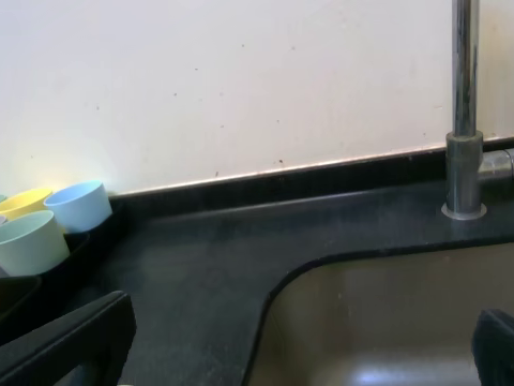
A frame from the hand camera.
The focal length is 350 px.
The distance from the fingertips to the faucet located at (463, 119) is 33.8 centimeters.
